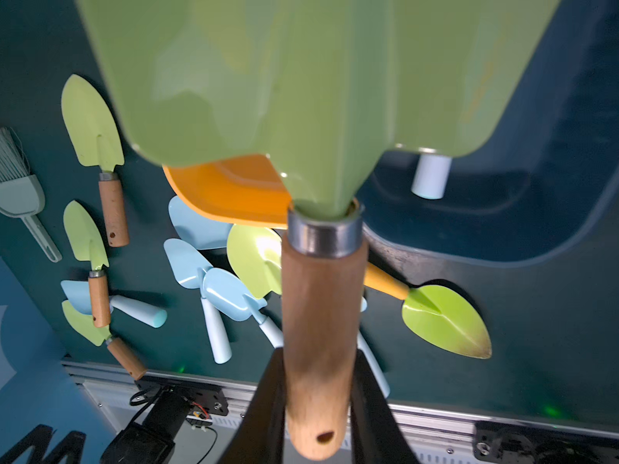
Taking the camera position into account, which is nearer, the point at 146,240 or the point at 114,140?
the point at 114,140

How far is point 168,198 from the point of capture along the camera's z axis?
322 mm

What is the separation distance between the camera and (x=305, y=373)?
0.071m

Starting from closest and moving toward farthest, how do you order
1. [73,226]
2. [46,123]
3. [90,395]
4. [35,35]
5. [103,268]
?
1. [35,35]
2. [46,123]
3. [73,226]
4. [103,268]
5. [90,395]

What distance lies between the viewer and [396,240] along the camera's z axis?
207mm

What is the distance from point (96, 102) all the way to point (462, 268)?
16.89 inches

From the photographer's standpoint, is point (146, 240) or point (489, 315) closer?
point (489, 315)

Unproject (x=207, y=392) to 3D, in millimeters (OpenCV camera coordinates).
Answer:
(-184, 269, 483)

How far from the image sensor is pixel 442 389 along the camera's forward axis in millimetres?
363

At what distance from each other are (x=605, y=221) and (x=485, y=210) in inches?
3.83

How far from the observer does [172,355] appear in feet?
1.566

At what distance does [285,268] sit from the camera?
0.198 feet

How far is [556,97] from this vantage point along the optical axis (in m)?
0.193

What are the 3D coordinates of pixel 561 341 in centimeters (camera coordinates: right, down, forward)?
(27.2, 11.0, 28.9)

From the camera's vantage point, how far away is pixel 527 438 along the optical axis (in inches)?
13.80

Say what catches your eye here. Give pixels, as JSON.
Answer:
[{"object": "lime-green shovel", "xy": [297, 80]}]

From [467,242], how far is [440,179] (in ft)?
0.173

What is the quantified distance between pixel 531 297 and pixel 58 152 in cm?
57.8
